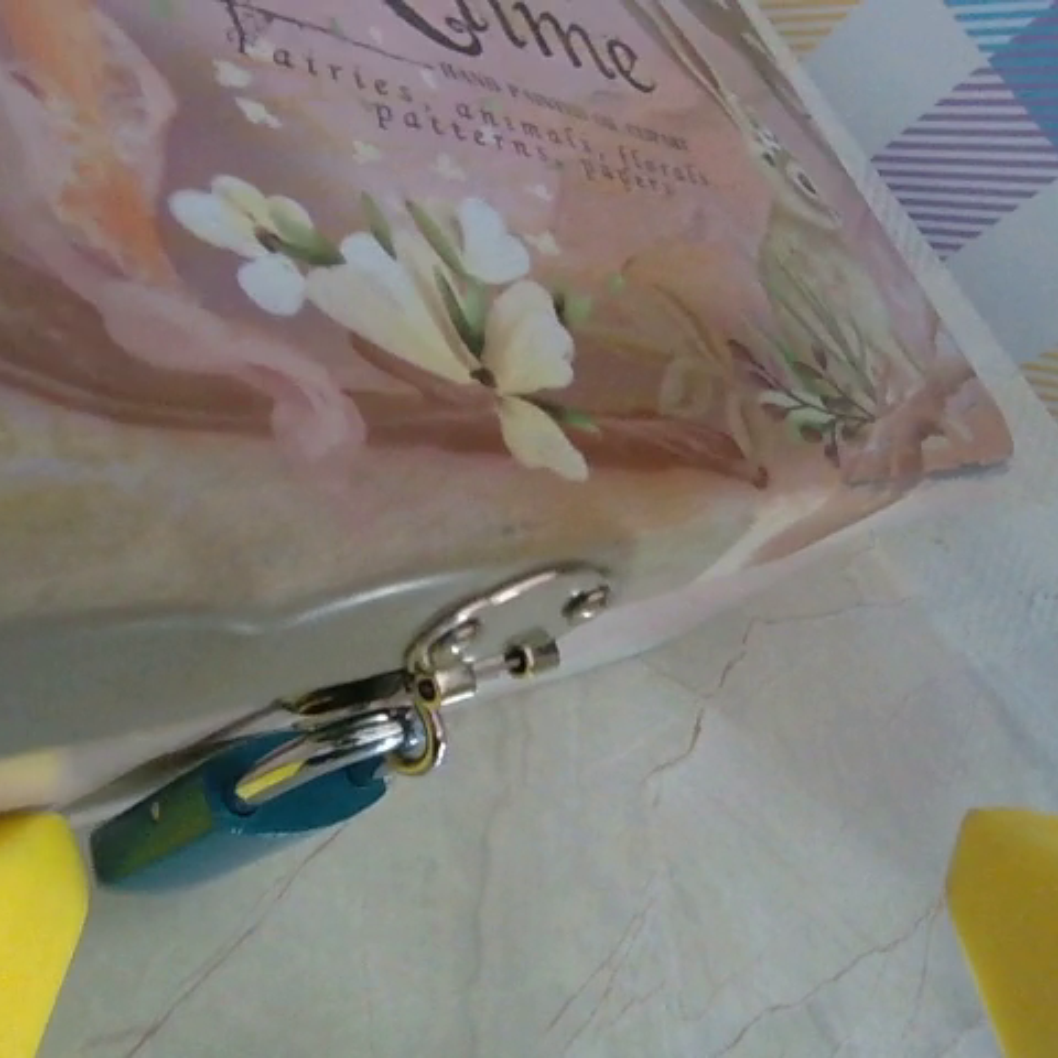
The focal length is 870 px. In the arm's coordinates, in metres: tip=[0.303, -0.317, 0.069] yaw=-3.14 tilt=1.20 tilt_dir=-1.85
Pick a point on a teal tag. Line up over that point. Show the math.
Teal tag: pixel (234, 812)
Where the gripper would land: (308, 945)
Error right in the picture ≈ -0.027 m
Error up in the picture ≈ 0.003 m
Picture right, in the arm's axes = (cos(yaw), sin(yaw)) = (cos(-3.14), sin(-3.14)) = (-1.000, -0.002)
Picture up, in the arm's axes = (-sin(yaw), cos(yaw)) = (0.002, -1.000)
Move = error right * picture right + error up * picture up = -0.027 * (-1.000, -0.002) + 0.003 * (0.002, -1.000) = (0.027, -0.003) m
Target = tip + move = (0.303, -0.317) + (0.027, -0.003) = (0.330, -0.320) m
Length of the move = sqrt(0.027^2 + (-0.003)^2) = 0.027 m
Lined up already (within 0.02 m)? 0.027 >= 0.02, so no
